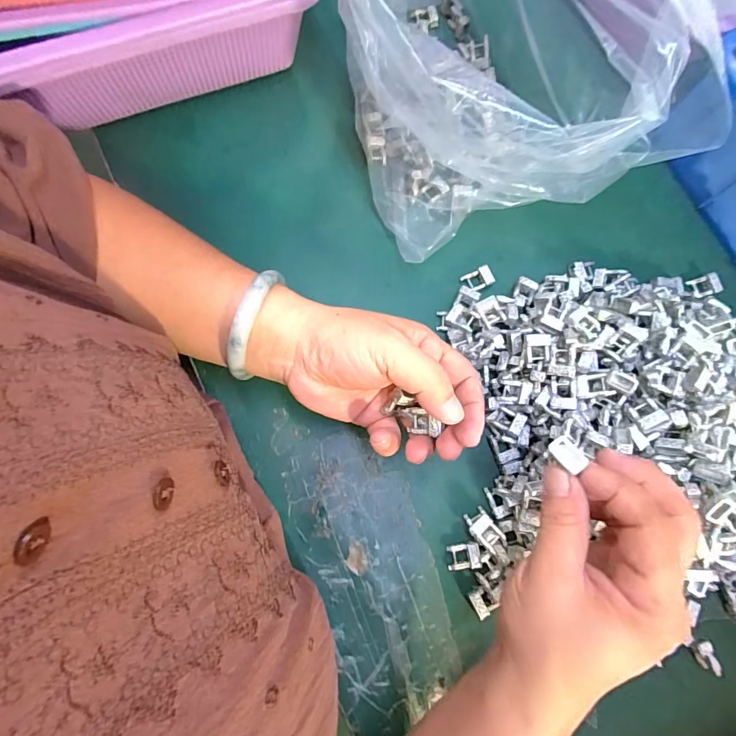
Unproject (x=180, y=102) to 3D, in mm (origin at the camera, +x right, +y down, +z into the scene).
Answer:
(-154, -218, 358)

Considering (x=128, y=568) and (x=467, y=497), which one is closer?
(x=128, y=568)

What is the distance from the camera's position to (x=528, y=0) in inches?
12.37

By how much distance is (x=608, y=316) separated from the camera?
0.301 m

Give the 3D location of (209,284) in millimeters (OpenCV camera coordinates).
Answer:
(-89, -47, 244)

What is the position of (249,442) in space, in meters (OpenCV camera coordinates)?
(-0.085, 0.054, 0.313)

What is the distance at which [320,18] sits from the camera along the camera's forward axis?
38.5 cm

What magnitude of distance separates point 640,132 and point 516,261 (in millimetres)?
113

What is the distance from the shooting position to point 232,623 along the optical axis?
17.6 centimetres

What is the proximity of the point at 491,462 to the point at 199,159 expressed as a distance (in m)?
0.331

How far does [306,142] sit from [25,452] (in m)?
0.317

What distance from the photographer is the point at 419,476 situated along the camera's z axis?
12.43 inches

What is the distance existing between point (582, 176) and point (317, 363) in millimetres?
223

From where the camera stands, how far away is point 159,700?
145mm

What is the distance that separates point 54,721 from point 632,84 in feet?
1.414

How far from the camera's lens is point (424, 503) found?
31.2 centimetres

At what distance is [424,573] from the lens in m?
0.300

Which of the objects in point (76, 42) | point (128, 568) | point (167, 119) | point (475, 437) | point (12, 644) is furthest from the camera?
point (167, 119)

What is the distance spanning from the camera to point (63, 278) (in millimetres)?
210

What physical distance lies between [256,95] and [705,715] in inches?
22.46

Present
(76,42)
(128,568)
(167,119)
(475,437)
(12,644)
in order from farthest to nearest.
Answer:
(167,119)
(76,42)
(475,437)
(128,568)
(12,644)

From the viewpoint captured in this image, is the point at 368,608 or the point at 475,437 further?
the point at 368,608

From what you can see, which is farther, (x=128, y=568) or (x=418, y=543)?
(x=418, y=543)
